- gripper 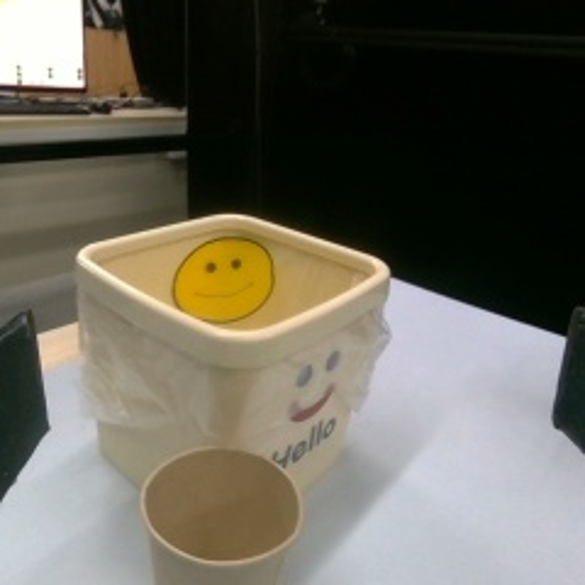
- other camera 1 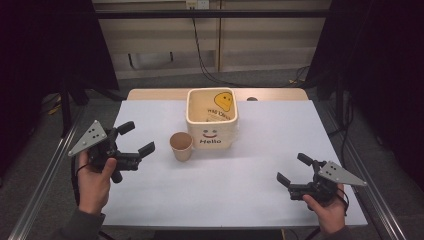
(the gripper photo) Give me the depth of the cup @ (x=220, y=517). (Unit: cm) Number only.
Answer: 28.1
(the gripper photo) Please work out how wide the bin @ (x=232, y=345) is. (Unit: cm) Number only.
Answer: 18.4
